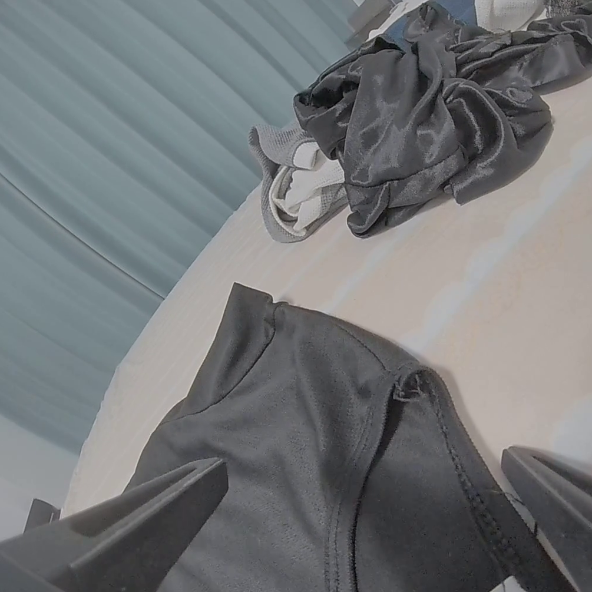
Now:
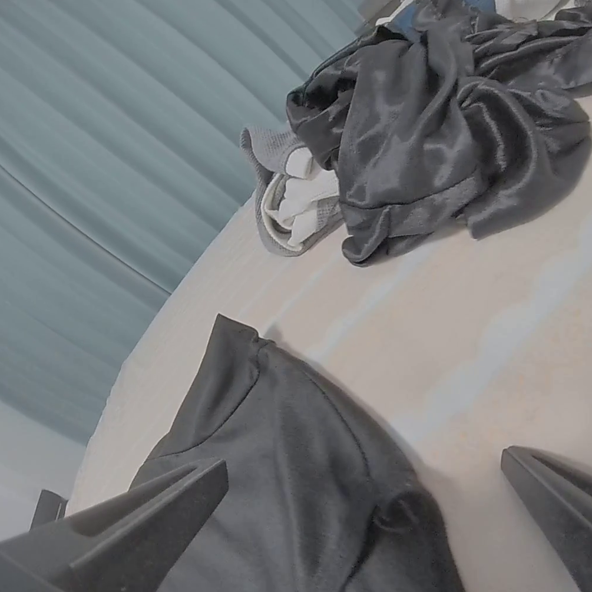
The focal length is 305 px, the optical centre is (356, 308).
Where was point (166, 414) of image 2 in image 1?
[173, 395]
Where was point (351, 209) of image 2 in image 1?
[355, 189]
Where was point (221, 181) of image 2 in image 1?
[215, 188]
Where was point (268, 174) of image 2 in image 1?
[275, 167]
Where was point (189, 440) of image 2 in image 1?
[208, 399]
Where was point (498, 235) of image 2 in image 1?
[477, 199]
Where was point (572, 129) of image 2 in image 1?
[535, 116]
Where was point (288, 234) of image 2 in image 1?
[293, 220]
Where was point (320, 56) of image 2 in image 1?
[314, 64]
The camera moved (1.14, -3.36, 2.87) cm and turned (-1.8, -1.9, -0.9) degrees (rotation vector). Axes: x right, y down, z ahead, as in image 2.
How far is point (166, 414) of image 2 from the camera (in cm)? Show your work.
Same point in image 1: (173, 395)
Lens distortion: too large to triangulate
Depth by eye ≈ 31.7 cm
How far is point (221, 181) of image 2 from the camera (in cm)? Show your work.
Same point in image 1: (215, 188)
Lens distortion: too large to triangulate
Depth by eye ≈ 125.4 cm
